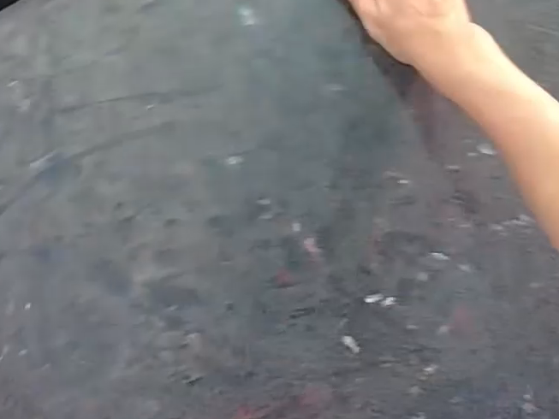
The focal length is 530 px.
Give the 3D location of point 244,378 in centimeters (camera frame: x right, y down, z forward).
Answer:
(-3.0, 14.0, 42.0)

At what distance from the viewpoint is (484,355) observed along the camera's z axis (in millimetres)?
435

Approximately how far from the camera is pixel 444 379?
431 millimetres

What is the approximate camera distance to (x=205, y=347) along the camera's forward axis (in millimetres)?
419

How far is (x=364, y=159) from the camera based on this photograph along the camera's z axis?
1.445ft

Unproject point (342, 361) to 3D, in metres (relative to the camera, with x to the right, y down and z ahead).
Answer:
(0.050, 0.128, 0.427)

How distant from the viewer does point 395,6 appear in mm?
405

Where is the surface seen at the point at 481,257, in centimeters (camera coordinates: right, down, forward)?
(17.7, 4.6, 44.3)

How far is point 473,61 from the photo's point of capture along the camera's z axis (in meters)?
0.370

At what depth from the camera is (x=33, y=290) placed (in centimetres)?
41.0

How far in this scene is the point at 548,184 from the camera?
332 millimetres

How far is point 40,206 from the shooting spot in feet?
1.362
